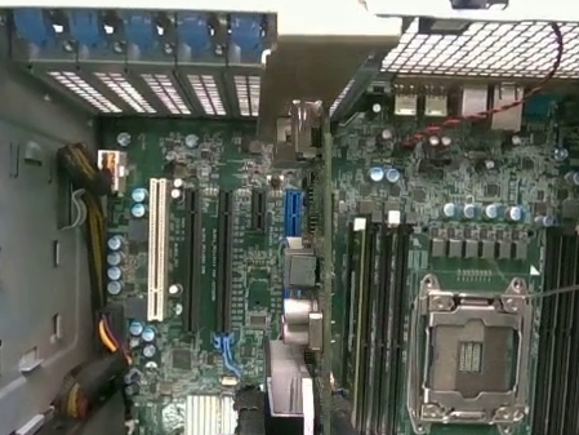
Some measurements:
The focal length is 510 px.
point 34,338 observed depth: 9.0 inches
depth of point 510,194: 12.8 inches
point 188,1 distance from lens: 6.6 inches
point 99,182 distance from lens: 9.9 inches
estimated 3D distance, point 459,146 to point 510,194: 1.7 inches
point 409,243 observed depth: 12.5 inches
larger camera distance point 459,146 or point 7,363: point 459,146
distance from point 99,182 to point 34,338: 3.2 inches
